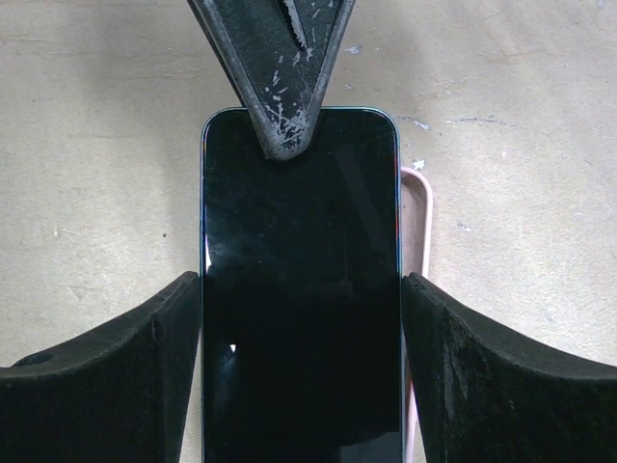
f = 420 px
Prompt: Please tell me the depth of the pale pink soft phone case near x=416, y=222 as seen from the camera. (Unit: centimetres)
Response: ~19.4 cm

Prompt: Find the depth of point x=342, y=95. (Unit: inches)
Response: ~8.3 in

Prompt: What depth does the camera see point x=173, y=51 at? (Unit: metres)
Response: ~0.212 m

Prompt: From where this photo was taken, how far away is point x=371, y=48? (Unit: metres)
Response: ~0.220 m

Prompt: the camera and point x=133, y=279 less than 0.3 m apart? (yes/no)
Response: yes

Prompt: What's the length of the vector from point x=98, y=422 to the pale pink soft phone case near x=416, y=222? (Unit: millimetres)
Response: ~155 mm

